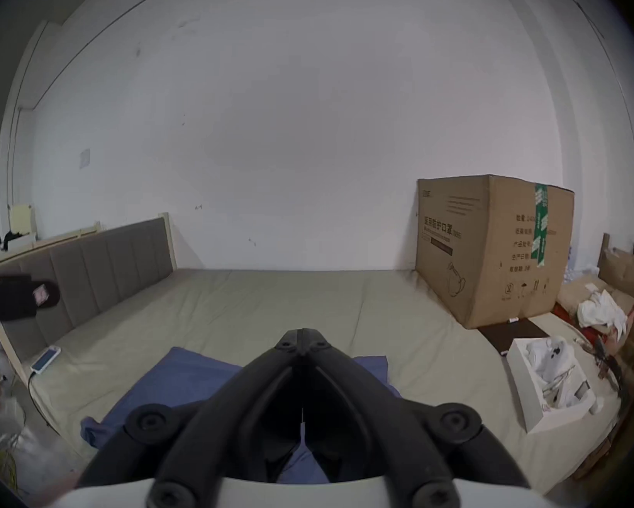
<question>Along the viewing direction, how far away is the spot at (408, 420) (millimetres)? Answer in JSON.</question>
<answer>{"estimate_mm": 49}</answer>
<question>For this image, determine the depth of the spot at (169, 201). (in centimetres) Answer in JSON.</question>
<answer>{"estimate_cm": 117.0}</answer>
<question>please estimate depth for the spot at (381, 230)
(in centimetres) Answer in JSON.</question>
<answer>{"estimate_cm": 115.3}</answer>
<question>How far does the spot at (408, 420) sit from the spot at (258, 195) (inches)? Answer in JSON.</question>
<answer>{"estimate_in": 47.2}</answer>
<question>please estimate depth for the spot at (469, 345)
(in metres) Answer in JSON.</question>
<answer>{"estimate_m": 0.533}</answer>
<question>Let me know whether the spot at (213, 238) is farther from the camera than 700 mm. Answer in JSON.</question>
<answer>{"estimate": true}</answer>
